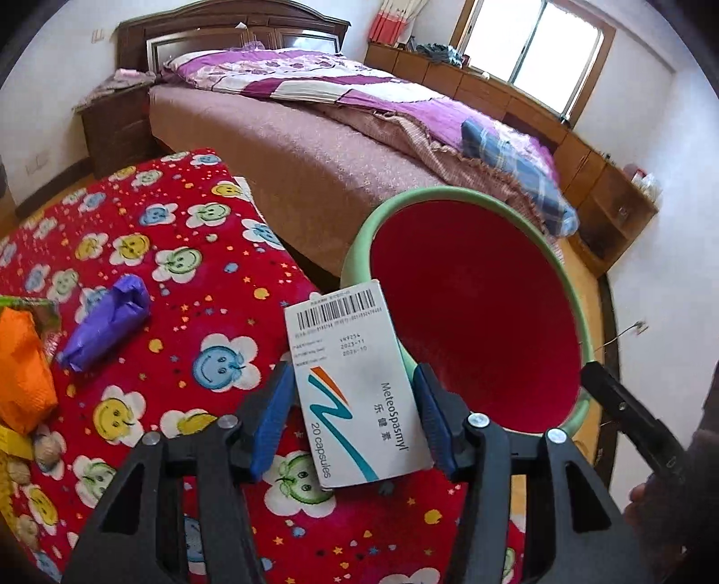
[request] Estimate depth: the surface at 343,168. Use mm. No need to be exact. Number only.
[reply] 555
[request] Tell me how far into the scene the surface at 220,197 sits, measured from the camera. Use mm. No need to be exact. Number only.
[reply] 217
[request] Depth-wise, the surface at 286,284 or the surface at 559,249: which comes first?
[reply] surface at 286,284
[request] Need depth of the surface at 481,155 from the camera. Use mm. No need to be exact. Number only.
[reply] 496
